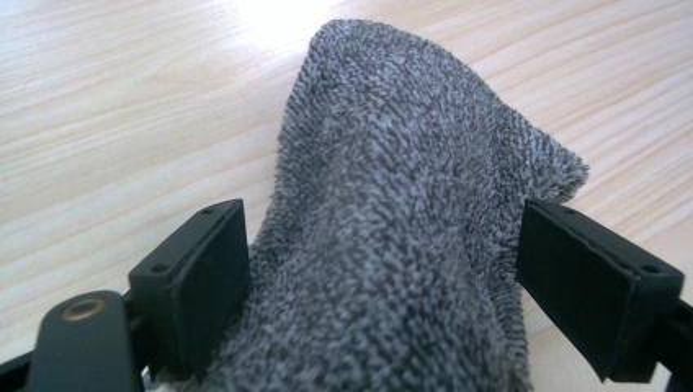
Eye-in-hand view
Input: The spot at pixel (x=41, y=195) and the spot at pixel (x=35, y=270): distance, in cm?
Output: 3 cm
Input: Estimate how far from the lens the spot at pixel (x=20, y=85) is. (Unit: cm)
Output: 14 cm
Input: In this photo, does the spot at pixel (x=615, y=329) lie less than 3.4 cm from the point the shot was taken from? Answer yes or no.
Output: No
